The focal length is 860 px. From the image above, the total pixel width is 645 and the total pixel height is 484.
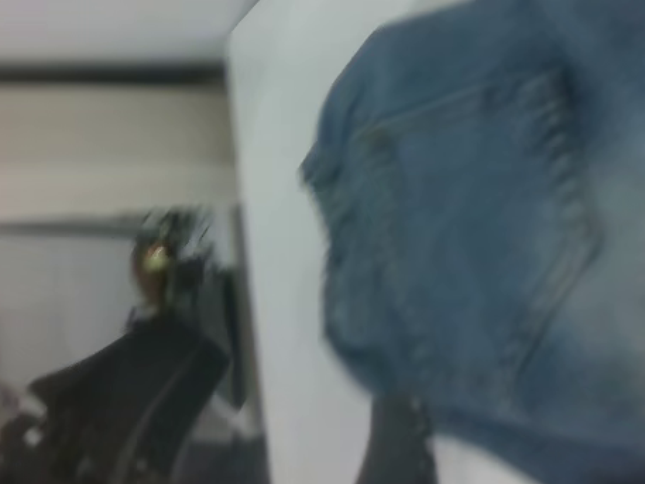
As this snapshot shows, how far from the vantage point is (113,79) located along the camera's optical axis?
3.388ft

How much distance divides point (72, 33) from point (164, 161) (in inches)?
9.13

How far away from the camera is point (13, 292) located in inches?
124.54

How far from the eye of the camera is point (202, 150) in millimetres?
1068

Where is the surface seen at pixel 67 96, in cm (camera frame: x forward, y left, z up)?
(101.0, 30.2, 17.2)

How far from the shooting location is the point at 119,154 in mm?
1038

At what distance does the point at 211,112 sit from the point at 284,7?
361 mm

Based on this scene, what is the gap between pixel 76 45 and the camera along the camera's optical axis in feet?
2.949

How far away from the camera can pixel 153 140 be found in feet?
3.439

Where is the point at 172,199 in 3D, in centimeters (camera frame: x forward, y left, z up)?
(106.7, 18.7, 5.3)

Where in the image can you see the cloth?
(529, 199)

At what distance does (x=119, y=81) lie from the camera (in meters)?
1.036

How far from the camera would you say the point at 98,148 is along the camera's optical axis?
1.029m
